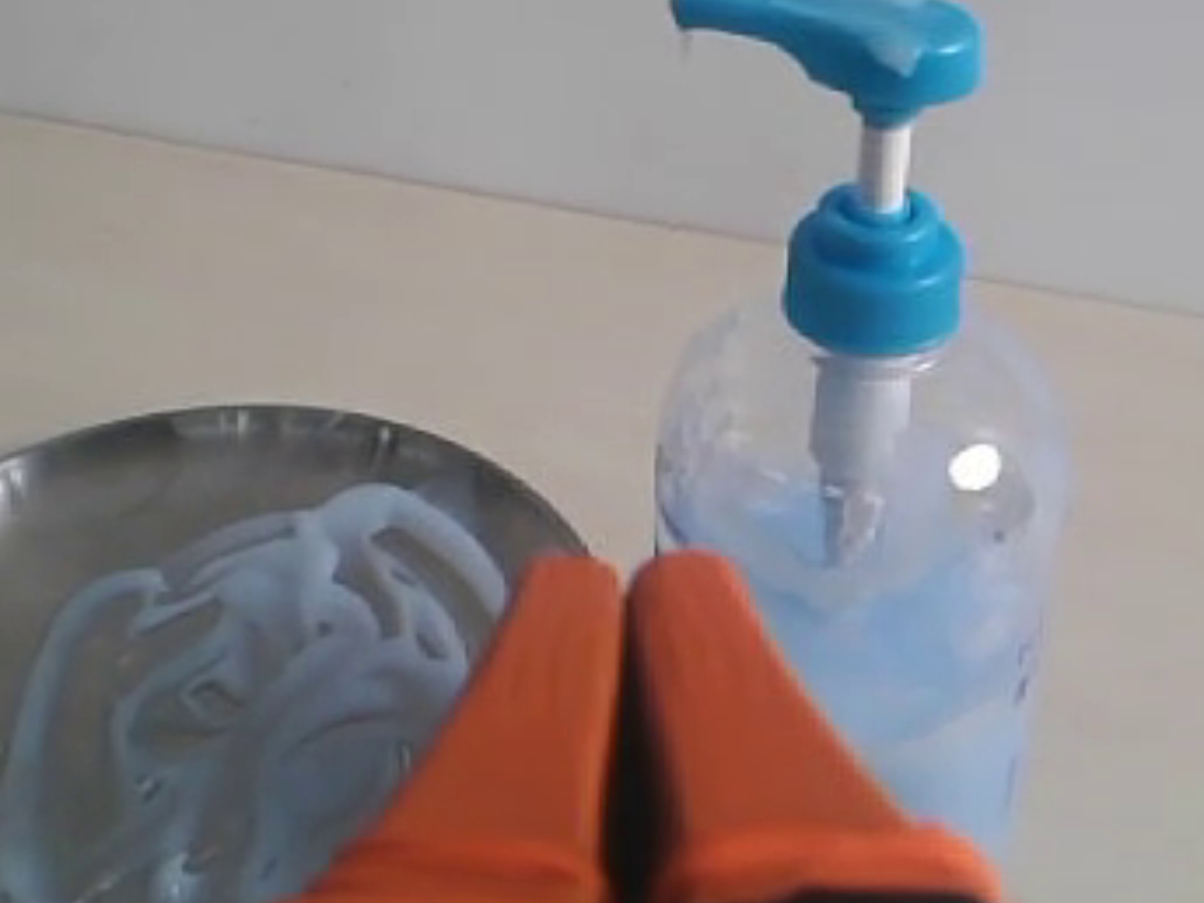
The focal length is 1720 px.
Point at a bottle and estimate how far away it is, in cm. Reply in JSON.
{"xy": [862, 442], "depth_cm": 34.3}
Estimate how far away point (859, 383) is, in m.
0.342
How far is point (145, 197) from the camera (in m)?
0.767
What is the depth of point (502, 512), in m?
0.572
